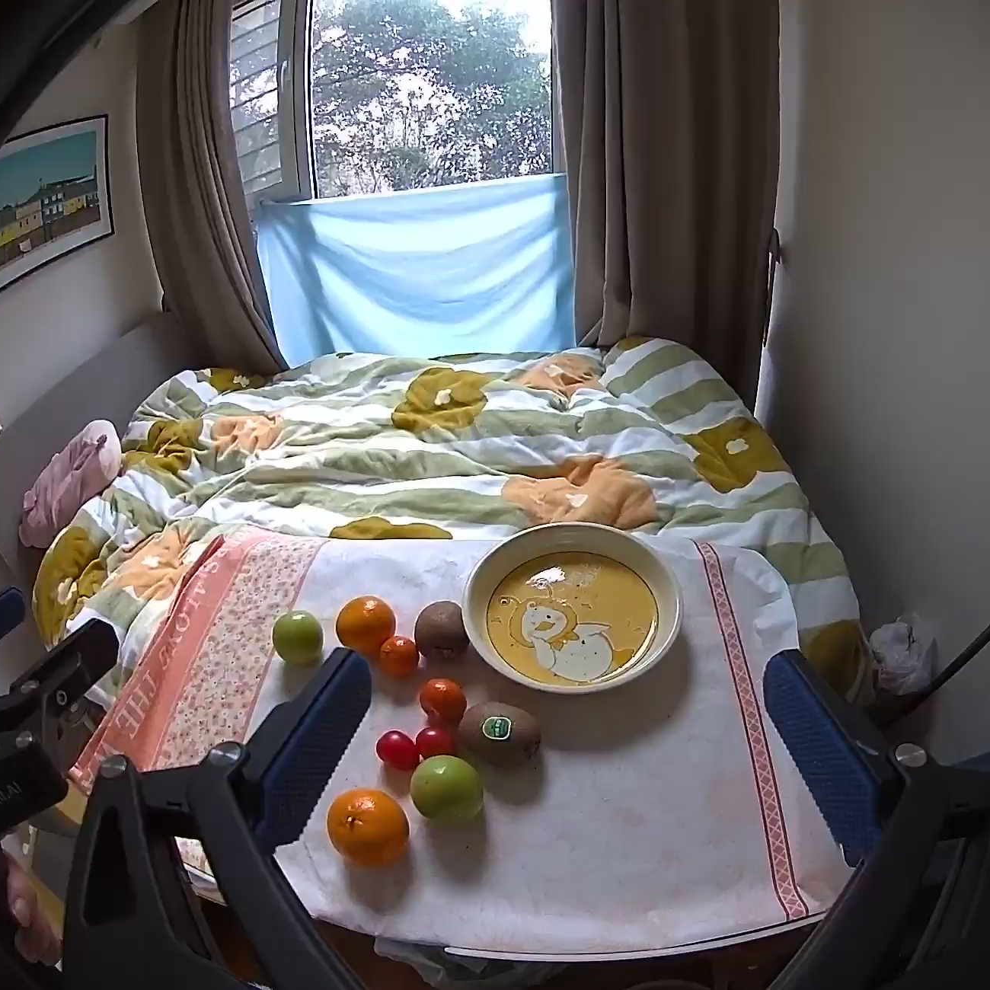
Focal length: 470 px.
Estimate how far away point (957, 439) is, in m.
0.59
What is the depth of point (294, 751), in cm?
6.9
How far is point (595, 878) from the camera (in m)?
0.26
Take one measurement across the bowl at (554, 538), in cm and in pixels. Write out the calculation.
Actual size ≈ 19.7 cm
Edges: (463, 608), (681, 608)
Size in the image = 681 - 463 = 218 px
